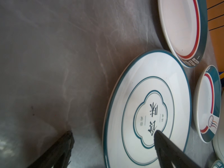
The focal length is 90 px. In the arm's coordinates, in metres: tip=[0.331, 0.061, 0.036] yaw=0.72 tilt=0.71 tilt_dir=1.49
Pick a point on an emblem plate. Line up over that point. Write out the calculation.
Emblem plate: at (150, 68)
Going straight down, the gripper lands at: (109, 133)
Gap right in the picture ~ 0.078 m
Gap up in the picture ~ 0.072 m
Picture right, in the arm's axes = (cos(yaw), sin(yaw)) = (cos(0.72), sin(0.72)) = (0.752, 0.659)
Picture up, in the arm's axes = (-sin(yaw), cos(yaw)) = (-0.659, 0.752)
Move = gap right * picture right + gap up * picture up = 0.078 * (0.752, 0.659) + 0.072 * (-0.659, 0.752) = (0.011, 0.106) m
Goal = tip + move = (0.331, 0.061) + (0.011, 0.106) = (0.342, 0.167) m
Length of the move = sqrt(0.011**2 + 0.106**2) = 0.107 m
Lined up to begin with (within 0.02 m)? 0.107 >= 0.02, so no
